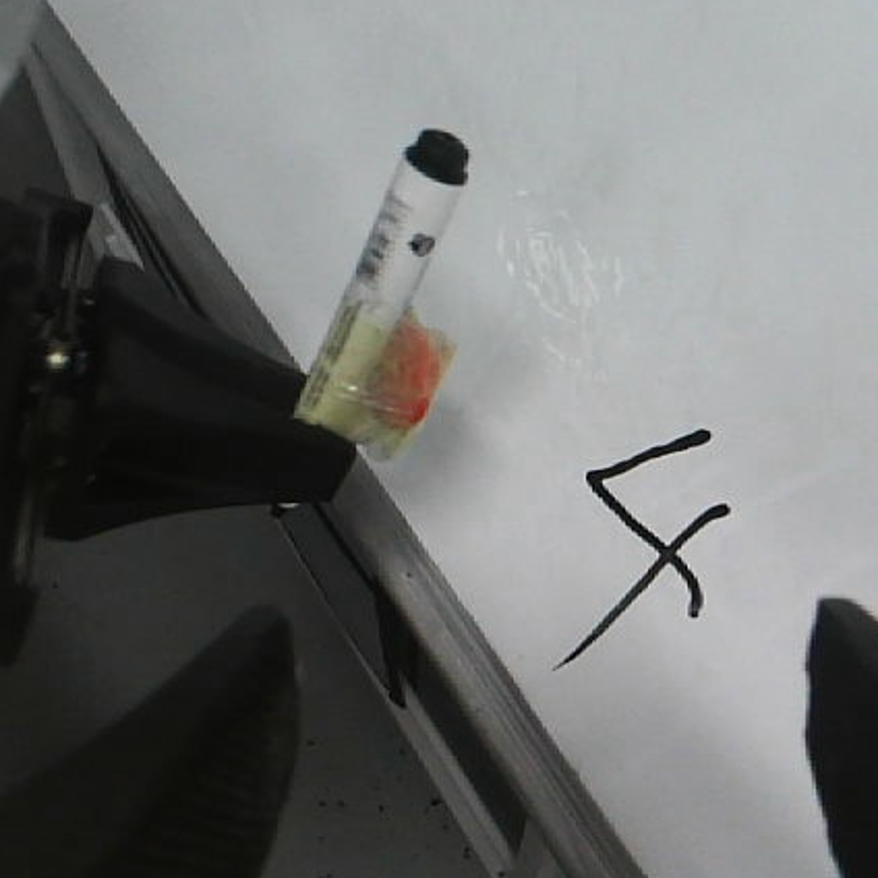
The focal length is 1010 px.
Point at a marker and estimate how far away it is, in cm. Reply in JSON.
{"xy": [427, 183], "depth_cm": 23.0}
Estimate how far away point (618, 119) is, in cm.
33.7
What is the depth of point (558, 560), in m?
0.322
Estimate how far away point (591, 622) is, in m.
0.314
